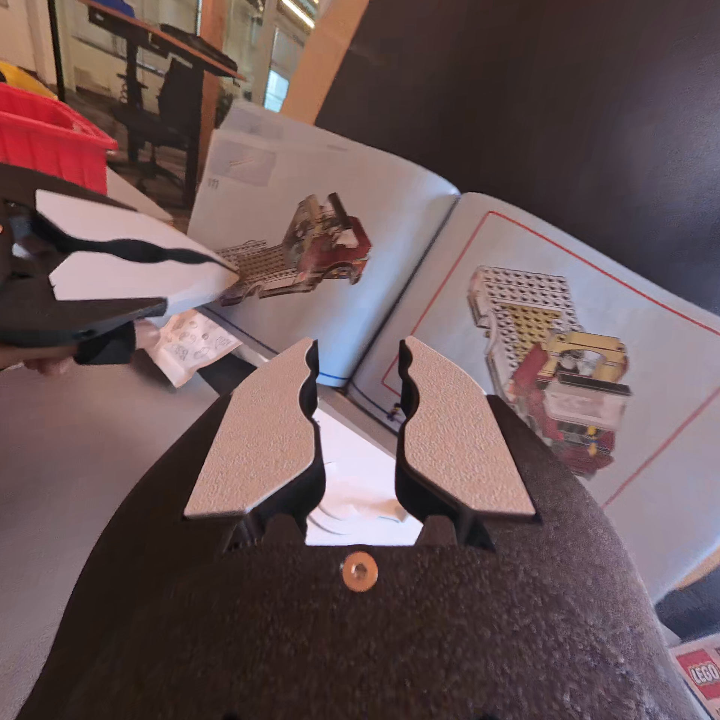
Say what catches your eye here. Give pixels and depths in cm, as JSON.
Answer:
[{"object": "dark wall panel", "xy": [545, 117], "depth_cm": 14.8}, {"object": "black office chair", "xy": [163, 109], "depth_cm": 285.1}, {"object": "crumpled printed paper bag", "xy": [191, 347], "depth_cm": 34.0}]

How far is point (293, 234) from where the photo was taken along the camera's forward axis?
0.596 feet

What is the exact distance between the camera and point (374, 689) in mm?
38

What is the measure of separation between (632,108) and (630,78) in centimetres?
1.3

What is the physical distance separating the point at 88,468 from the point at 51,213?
20.4 cm

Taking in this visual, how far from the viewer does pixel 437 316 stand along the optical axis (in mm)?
159

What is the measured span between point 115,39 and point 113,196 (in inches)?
238.36

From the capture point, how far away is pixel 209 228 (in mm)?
216

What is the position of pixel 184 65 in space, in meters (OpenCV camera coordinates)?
(-1.525, -2.553, 2.622)

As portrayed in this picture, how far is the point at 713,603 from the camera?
0.312m

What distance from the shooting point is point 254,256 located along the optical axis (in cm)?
19.4

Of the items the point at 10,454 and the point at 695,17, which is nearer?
the point at 695,17

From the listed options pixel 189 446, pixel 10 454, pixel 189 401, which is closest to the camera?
pixel 189 446

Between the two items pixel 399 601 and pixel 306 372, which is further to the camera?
pixel 306 372

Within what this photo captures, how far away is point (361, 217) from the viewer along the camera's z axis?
0.165 meters

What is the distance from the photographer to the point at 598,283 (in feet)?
0.461

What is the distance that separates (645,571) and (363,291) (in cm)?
19.6

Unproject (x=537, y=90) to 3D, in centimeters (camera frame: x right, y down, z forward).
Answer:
(8.8, -13.3, 14.9)
